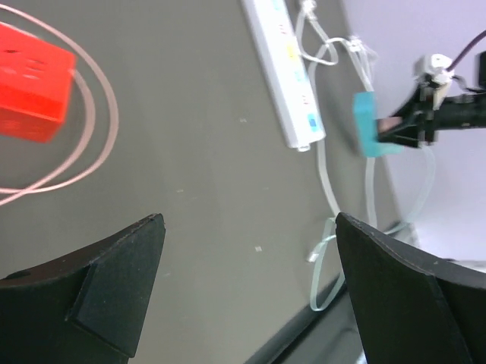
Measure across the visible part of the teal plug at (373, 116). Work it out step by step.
Real size ~ 13.5 cm
Endpoints: (367, 91), (383, 154)
Size in the image = sqrt((383 - 367)**2 + (154 - 91)**2) = 65 px
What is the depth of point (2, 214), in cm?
22.7
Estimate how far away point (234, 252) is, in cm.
38.2
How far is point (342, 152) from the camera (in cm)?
64.1
